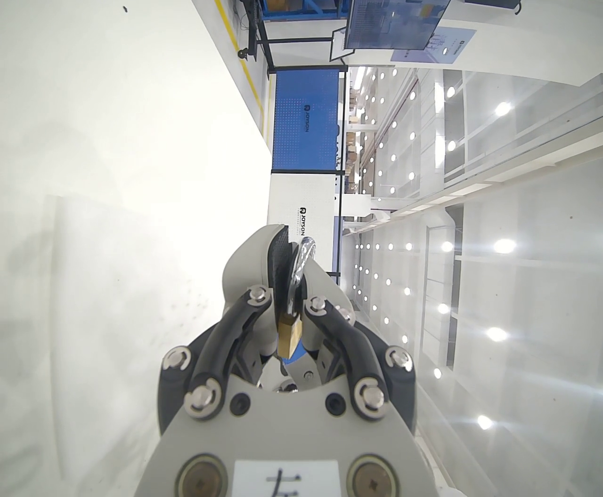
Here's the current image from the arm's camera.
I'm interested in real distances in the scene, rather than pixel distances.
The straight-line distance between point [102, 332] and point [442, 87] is 6.33 m.
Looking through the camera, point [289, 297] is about 0.11 m away.
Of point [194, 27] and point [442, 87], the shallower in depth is point [194, 27].
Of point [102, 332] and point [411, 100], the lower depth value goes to point [102, 332].
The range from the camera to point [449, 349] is 4.65 m.
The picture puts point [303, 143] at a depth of 3.15 m.
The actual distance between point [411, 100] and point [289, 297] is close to 6.90 m.
